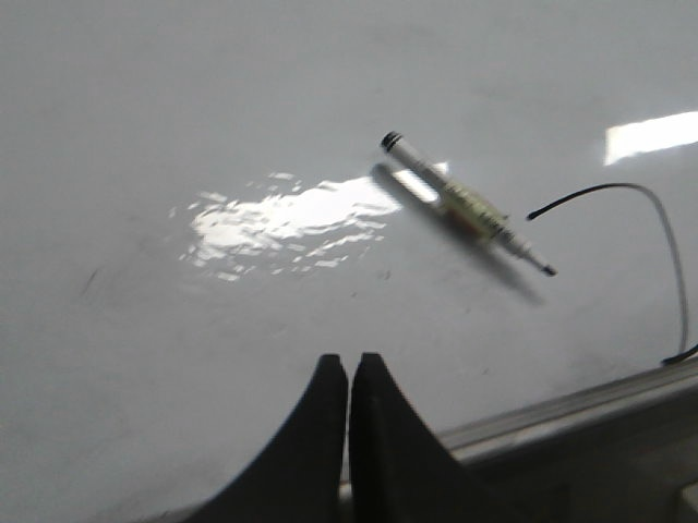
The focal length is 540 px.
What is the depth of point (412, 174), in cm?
35.0
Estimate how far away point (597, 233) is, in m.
0.363
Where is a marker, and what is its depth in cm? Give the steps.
Position in the image: (471, 211)
Edge pixels: (381, 142), (554, 274)
Size in the image = sqrt((554 - 381)^2 + (274 - 142)^2) = 218 px
Real size ≈ 13.7 cm
Depth = focal length * real size / size in the image = 540 * 13.7 / 218 = 33.9 cm
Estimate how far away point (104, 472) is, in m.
0.236
